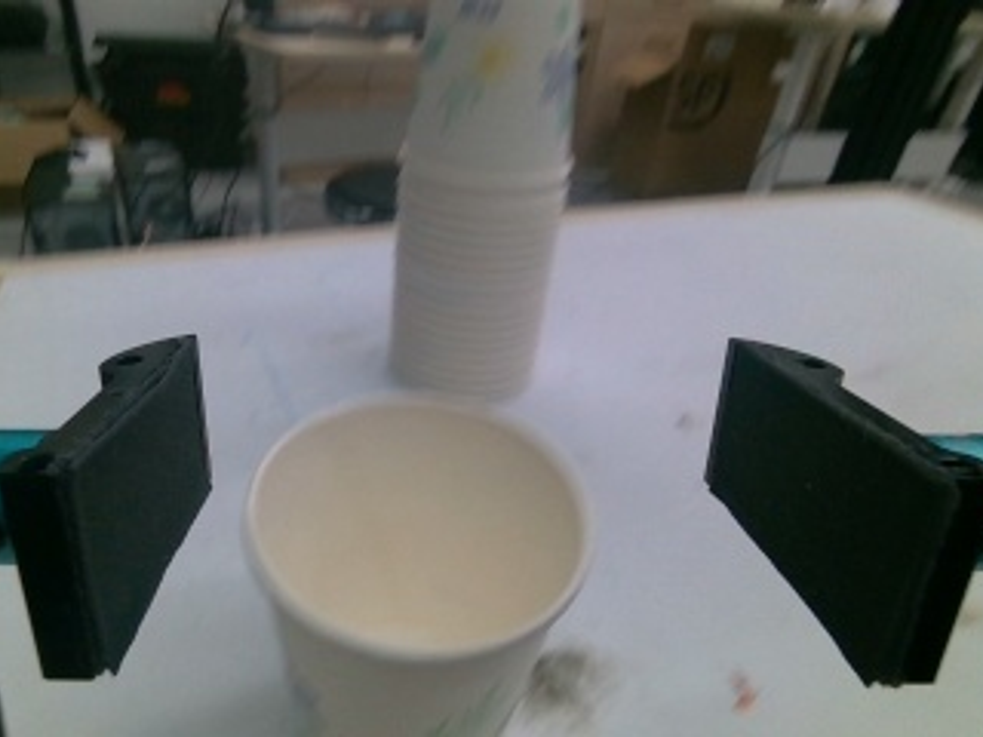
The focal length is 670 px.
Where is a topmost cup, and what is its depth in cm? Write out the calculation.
Location: (496, 87)
Endpoints: (423, 79), (573, 90)
Span in pixels = √((573 - 423)² + (90 - 79)²) = 150 px
Physical span ≈ 5.7 cm
Depth = focal length · physical span / span in pixels = 670 · 5.7 / 150 = 25.5 cm
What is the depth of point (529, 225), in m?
0.27
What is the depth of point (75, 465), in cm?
6.7
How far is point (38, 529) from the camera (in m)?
0.07
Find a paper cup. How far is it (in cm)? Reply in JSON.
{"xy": [419, 529], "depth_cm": 16.7}
